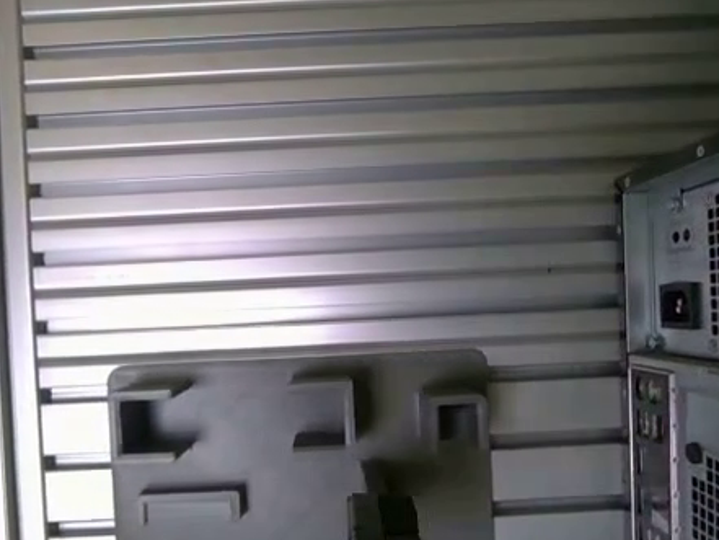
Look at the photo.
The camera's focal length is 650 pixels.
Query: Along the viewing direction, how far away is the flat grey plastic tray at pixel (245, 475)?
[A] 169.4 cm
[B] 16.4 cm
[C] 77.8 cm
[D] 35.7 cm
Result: [D]
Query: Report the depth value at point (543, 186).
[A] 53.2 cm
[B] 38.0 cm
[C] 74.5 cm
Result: [B]
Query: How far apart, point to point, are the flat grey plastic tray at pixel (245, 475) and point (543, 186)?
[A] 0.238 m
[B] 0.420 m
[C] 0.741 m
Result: [A]
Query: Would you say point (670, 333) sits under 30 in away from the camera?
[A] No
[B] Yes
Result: [B]
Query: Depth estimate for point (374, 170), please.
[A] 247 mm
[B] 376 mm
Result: [B]
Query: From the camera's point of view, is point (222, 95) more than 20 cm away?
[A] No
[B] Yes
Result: [B]
